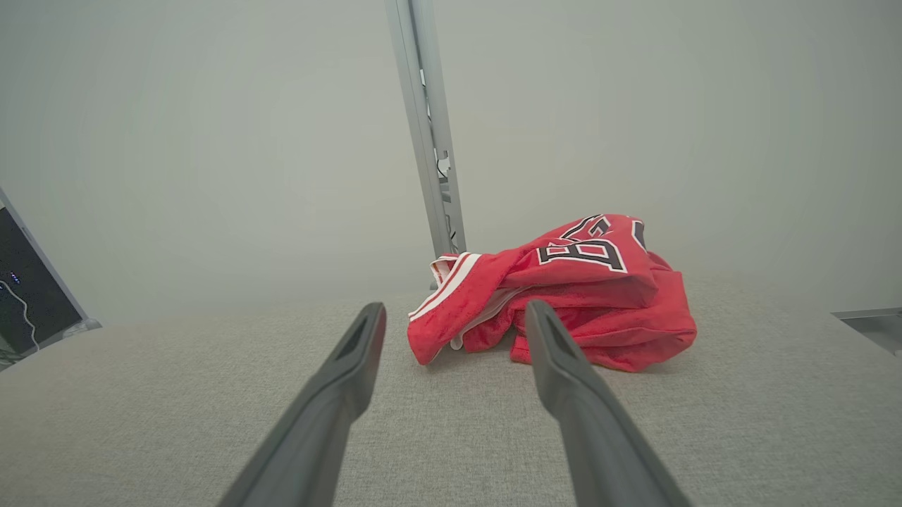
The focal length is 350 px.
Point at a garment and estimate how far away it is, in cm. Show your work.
Location: (571, 295)
Endpoints: (438, 287), (685, 295)
Apparent size = √((685 - 438)² + (295 - 287)²) = 247 px
Physical size ≈ 18.6 cm
Depth = focal length × physical size / apparent size = 350 × 18.6 / 247 = 26.4 cm
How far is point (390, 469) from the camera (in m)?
0.220
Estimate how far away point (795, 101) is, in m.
0.561
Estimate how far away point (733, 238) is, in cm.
67.3
